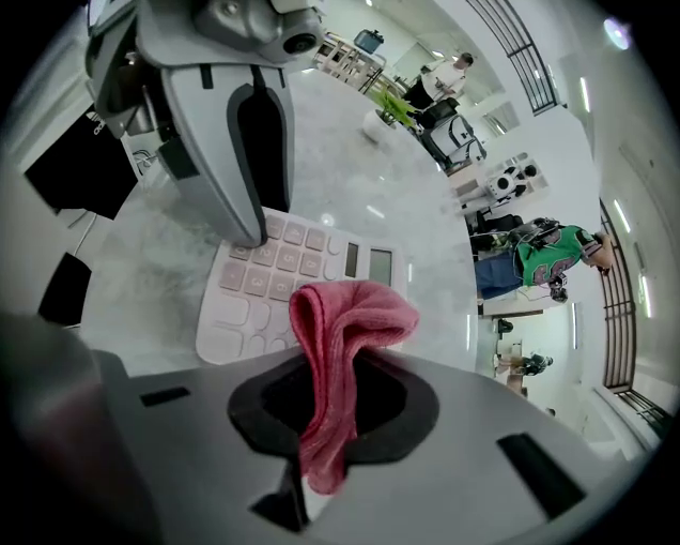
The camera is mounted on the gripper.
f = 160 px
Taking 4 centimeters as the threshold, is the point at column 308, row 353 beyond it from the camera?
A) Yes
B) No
A)
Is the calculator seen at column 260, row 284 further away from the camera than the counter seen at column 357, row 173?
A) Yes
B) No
B)
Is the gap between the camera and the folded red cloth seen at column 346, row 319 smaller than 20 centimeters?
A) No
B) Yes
B)
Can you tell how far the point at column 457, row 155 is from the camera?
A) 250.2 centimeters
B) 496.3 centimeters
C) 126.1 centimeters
A)
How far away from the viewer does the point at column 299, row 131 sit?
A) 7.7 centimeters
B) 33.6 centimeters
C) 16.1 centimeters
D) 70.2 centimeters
C)
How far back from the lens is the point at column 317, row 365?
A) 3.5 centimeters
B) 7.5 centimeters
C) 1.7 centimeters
B)
